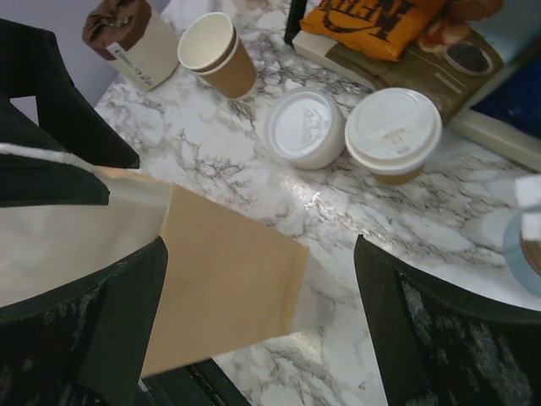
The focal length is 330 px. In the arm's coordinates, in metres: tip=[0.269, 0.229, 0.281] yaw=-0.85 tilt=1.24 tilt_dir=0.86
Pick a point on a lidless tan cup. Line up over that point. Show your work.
Lidless tan cup: pixel (219, 54)
Where the gripper would land: (356, 292)
Gap right in the image ≈ -0.130 m
Gap up in the image ≈ 0.295 m
Image right, in the arm's axes = (cos(yaw), sin(yaw)) = (cos(-0.85), sin(-0.85)) = (0.660, -0.751)
Image up, in the arm's axes = (-sin(yaw), cos(yaw)) = (0.751, 0.660)
Move = gap right * image right + gap up * image up = -0.130 * (0.660, -0.751) + 0.295 * (0.751, 0.660) = (0.136, 0.292) m
New position = tip + move = (0.269, 0.229) + (0.136, 0.292) = (0.405, 0.521) m
Distance to move = sqrt(0.136^2 + 0.292^2) = 0.322 m
Already lined up (within 0.02 m)? 0.322 >= 0.02, so no
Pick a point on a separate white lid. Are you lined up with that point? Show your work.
Separate white lid: pixel (304, 127)
Where the gripper would land: (356, 292)
Gap right in the image ≈ -0.038 m
Gap up in the image ≈ 0.197 m
Image right, in the arm's axes = (cos(yaw), sin(yaw)) = (cos(-0.85), sin(-0.85)) = (0.660, -0.751)
Image up, in the arm's axes = (-sin(yaw), cos(yaw)) = (0.751, 0.660)
Move = gap right * image right + gap up * image up = -0.038 * (0.660, -0.751) + 0.197 * (0.751, 0.660) = (0.123, 0.159) m
New position = tip + move = (0.269, 0.229) + (0.123, 0.159) = (0.392, 0.388) m
Distance to move = sqrt(0.123^2 + 0.159^2) = 0.201 m
Lined up (within 0.02 m)? 0.201 >= 0.02, so no
